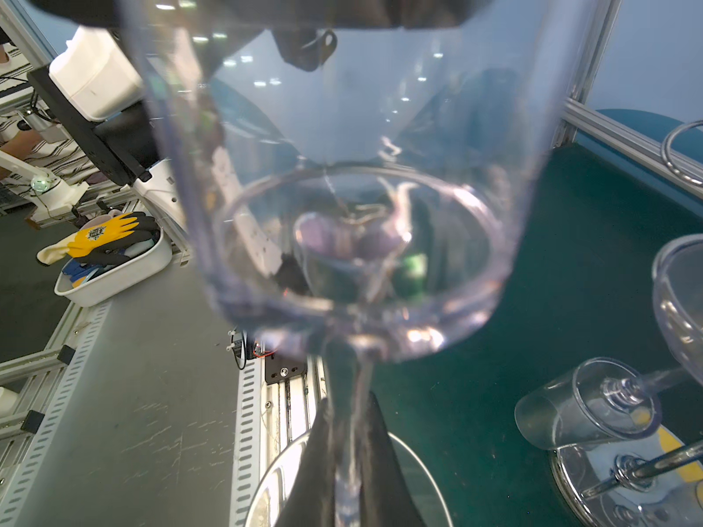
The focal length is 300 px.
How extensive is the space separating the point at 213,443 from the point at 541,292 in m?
0.571

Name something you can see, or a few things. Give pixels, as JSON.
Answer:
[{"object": "clear wine glass", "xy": [349, 206]}]

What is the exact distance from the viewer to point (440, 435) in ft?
1.377

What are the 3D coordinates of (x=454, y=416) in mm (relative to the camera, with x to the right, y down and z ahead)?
(140, 195, 430)

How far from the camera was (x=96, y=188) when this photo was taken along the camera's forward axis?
109.5cm

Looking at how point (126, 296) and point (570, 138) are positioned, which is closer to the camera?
point (126, 296)

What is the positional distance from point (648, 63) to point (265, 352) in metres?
0.879

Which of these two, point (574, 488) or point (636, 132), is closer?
point (574, 488)

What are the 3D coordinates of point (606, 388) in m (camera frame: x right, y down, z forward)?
(0.157, 0.071, 0.196)

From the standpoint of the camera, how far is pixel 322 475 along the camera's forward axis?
0.221ft

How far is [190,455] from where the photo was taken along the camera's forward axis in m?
0.456

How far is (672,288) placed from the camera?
123 millimetres

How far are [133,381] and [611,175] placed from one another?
1.043 m

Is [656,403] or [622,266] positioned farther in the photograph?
[622,266]

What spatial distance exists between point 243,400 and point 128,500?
7.36 inches

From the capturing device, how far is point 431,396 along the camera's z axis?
45.1 centimetres

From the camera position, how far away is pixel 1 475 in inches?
19.41

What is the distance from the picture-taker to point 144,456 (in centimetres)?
46.8
